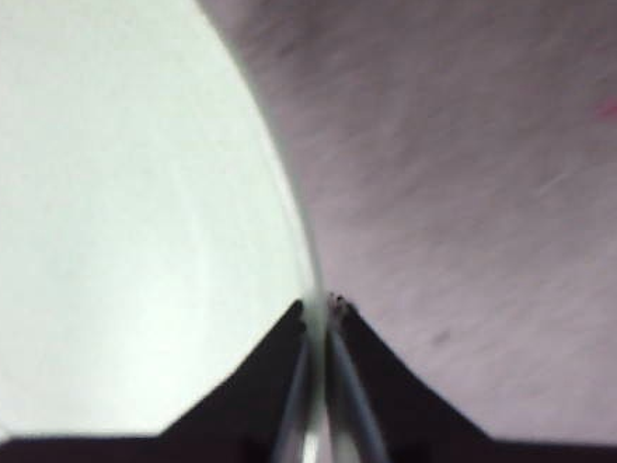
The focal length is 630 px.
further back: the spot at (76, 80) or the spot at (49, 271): spot at (49, 271)
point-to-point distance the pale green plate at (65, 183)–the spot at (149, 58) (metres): 0.046
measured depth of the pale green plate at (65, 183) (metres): 0.166
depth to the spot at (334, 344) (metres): 0.111
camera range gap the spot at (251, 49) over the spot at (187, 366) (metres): 0.171
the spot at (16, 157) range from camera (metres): 0.170
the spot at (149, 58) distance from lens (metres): 0.139
